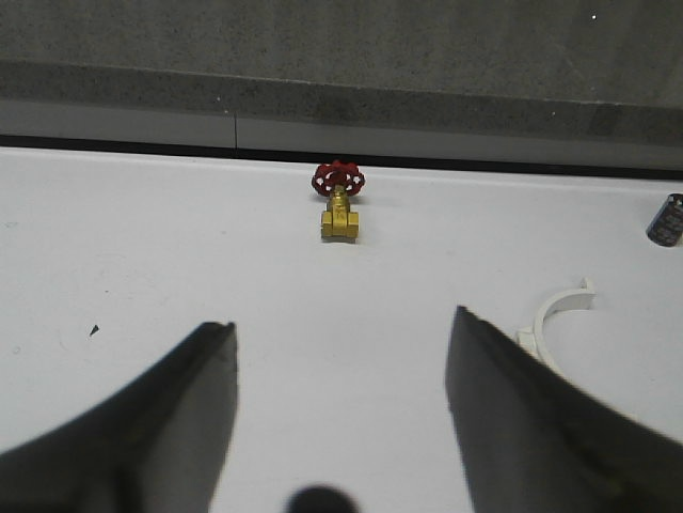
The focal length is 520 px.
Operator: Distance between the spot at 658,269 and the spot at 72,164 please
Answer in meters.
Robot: I get 0.58 m.
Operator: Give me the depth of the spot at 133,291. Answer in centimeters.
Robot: It's about 42 cm away.
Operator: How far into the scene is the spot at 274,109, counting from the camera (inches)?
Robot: Its depth is about 21 in.
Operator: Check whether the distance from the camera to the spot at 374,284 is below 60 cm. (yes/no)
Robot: Yes.
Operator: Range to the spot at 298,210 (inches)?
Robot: Close to 20 in.
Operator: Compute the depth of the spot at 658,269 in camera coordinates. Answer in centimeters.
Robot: The depth is 49 cm.
